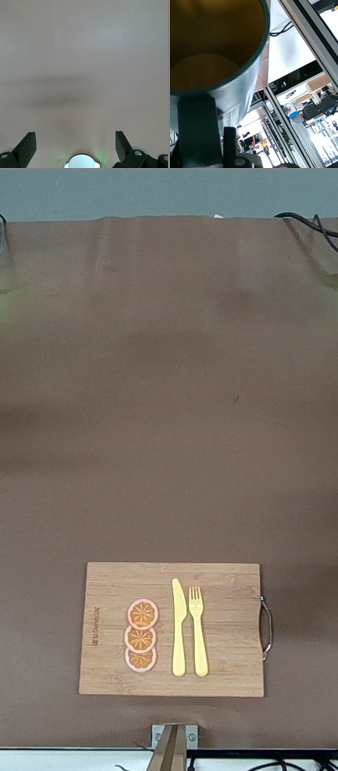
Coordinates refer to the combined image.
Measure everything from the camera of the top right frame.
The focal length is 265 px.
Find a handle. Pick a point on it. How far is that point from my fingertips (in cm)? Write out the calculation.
Where the fingertips would meet: pixel (208, 151), depth ≈ 16.4 cm
Handle: pixel (198, 124), depth ≈ 11.2 cm
Ahead = object depth - fingertip depth = 11.2 - 16.4 = -5.2 cm
Right of the fingertips ≈ -0.1 cm
Down from the fingertips ≈ -3.2 cm
Straight-line distance = √(ahead² + right² + down²) = √((-5.2)² + (-0.1)² + (-3.2)²) = 6.1 cm
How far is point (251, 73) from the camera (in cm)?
12.4
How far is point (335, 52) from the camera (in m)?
0.487
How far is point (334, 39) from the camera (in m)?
0.501
